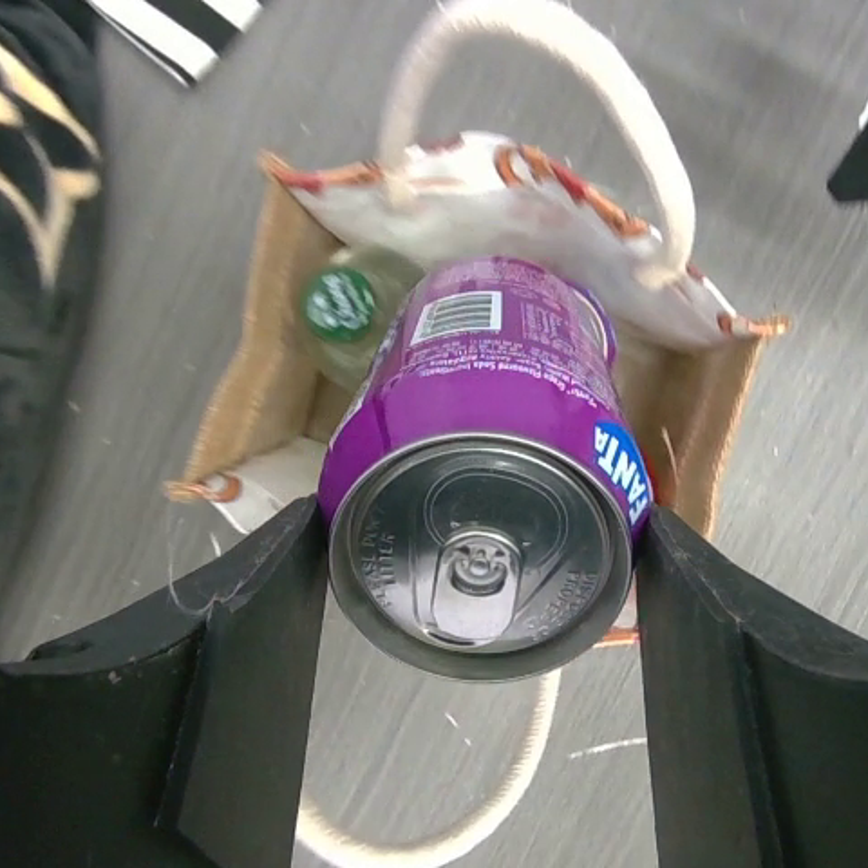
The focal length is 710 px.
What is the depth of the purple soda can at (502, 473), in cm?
12.9
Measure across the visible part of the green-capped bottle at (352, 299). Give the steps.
Real span: about 5.4 cm
Endpoints: (316, 362), (383, 248)
Span in pixels = sqrt((383 - 316)^2 + (362 - 248)^2) = 132 px
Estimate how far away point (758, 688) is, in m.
0.077
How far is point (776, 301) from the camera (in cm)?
40.2
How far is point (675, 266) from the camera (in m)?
0.257
